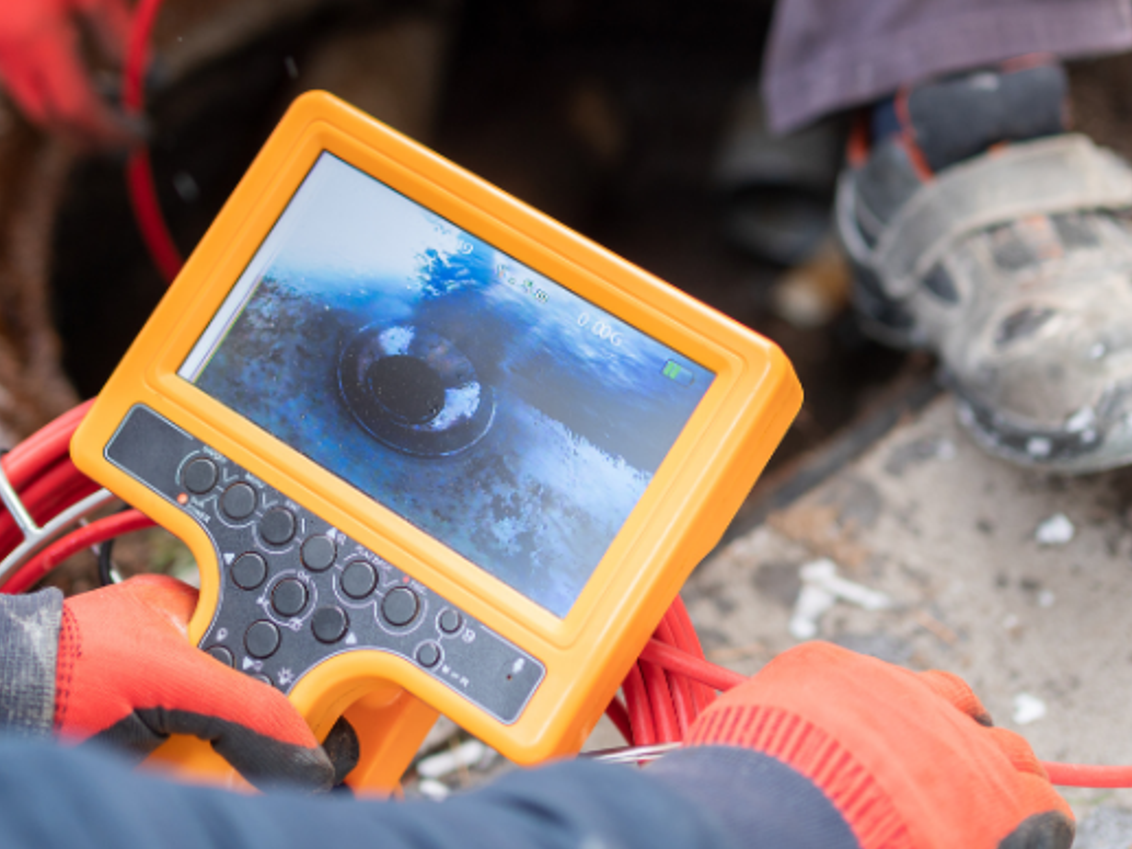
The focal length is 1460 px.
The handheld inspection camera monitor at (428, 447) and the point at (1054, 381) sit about 28.1 cm from each other.
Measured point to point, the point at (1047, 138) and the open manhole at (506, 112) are 56.7 cm apart.
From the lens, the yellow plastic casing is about 50.7 cm away.
